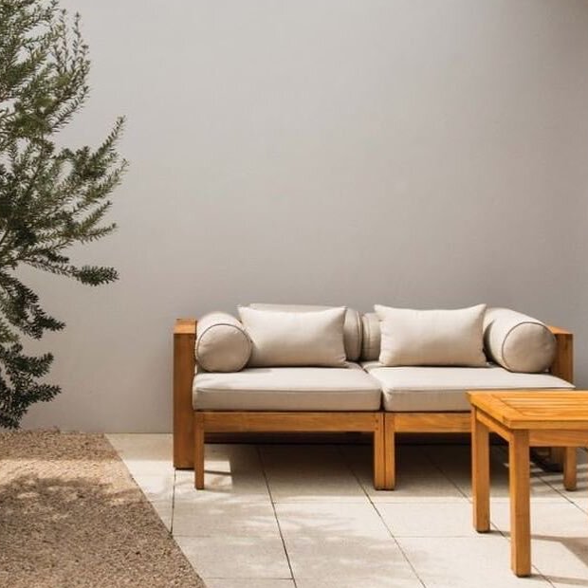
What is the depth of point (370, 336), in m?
5.457
